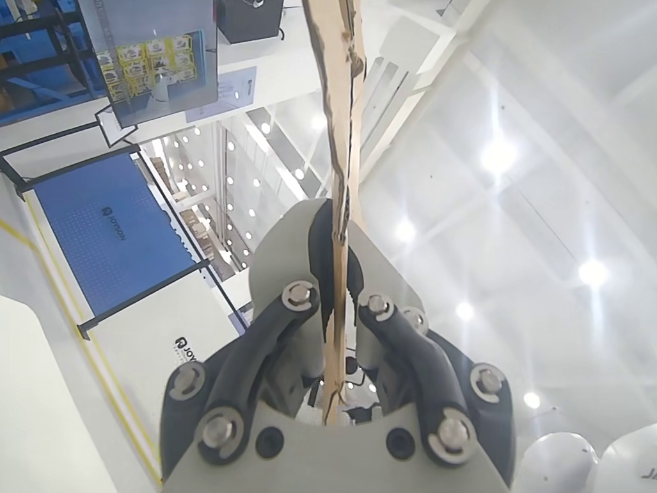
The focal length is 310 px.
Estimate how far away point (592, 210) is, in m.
3.540
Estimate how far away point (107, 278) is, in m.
2.661
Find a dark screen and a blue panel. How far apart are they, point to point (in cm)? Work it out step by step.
Dark screen: pixel (141, 11), depth ≈ 169.7 cm
Blue panel: pixel (113, 230), depth ≈ 281.4 cm
Gap across the image ≈ 161.6 cm
Depth gap = 281.4 - 169.7 = 111.7 cm
Total distance = sqrt(gap across the image^2 + depth gap^2) = sqrt(161.6^2 + 111.7^2) = 196.4 cm
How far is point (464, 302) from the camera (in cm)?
502.0
